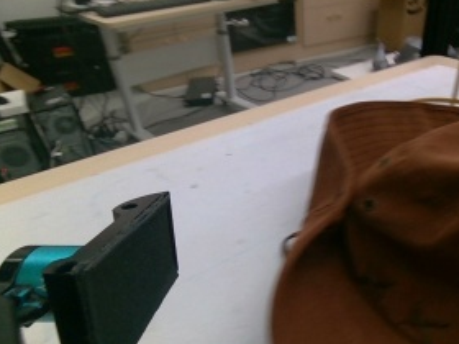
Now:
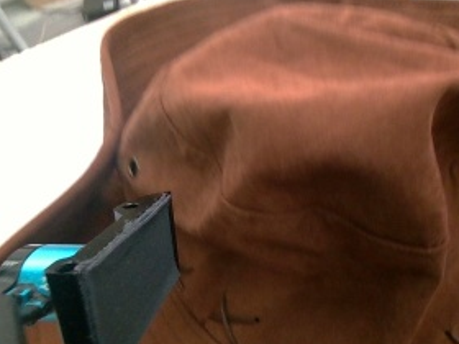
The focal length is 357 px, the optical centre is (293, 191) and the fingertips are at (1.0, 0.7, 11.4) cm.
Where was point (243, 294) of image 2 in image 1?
[433, 306]
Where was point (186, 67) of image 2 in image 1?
[423, 145]
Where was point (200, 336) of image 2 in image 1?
[394, 335]
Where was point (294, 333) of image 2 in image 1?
out of view
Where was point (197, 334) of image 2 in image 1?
[391, 334]
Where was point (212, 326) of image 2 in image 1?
[405, 329]
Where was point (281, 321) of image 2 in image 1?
out of view
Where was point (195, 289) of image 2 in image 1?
[396, 299]
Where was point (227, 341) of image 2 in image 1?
[420, 339]
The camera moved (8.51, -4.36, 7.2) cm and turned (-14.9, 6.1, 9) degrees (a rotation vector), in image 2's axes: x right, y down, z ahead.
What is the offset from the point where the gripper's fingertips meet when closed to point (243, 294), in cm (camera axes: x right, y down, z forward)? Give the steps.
Same point in image 1: (433, 306)
Lens distortion: small
With the camera's turn undone = (433, 306) rotated by (14.9, -6.1, -9) degrees = (394, 189)
Parallax in x = 394 - 243 = 151 px
Pixels from centre = 394 - 293 = 101 px
Depth = (focal length · move right - pixels from centre · move ahead) / parallax = (357 · 8.51 - 101 · 7.2) / 151 = (3038.07 - 727.2) / 151 = 2310.87 / 151 = 15.3 cm
Right of the camera = (x - centre x) · depth / focal length = (243 - 293) · 15.3 / 357 = -2.1 cm
Down from the camera = (y - centre y) · depth / focal length = (294 - 191) · 15.3 / 357 = 4.4 cm
Offset = (right, down, depth) - fingertips = (-2.1, 4.4, 15.3) - (1.0, 0.7, 11.4) = (-3.1, 3.7, 3.9) cm
Is that point where the fingertips would close? no
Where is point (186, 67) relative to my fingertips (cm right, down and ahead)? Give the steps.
Same point in image 1: (423, 145)
Lens distortion: small
With the camera's turn undone = (423, 145) rotated by (14.9, -6.1, -9) degrees = (373, 30)
Parallax in x = 373 - 186 = 187 px
Pixels from centre = 373 - 293 = 80 px
Depth = (focal length · move right - pixels from centre · move ahead) / parallax = (357 · 8.51 - 80 · 7.2) / 187 = (3038.07 - 576) / 187 = 2462.07 / 187 = 13.2 cm
Right of the camera = (x - centre x) · depth / focal length = (186 - 293) · 13.2 / 357 = -4.0 cm
Down from the camera = (y - centre y) · depth / focal length = (67 - 191) · 13.2 / 357 = -4.6 cm
Offset = (right, down, depth) - fingertips = (-4.0, -4.6, 13.2) - (1.0, 0.7, 11.4) = (-5.0, -5.3, 1.8) cm
Is that point where the fingertips would close? no
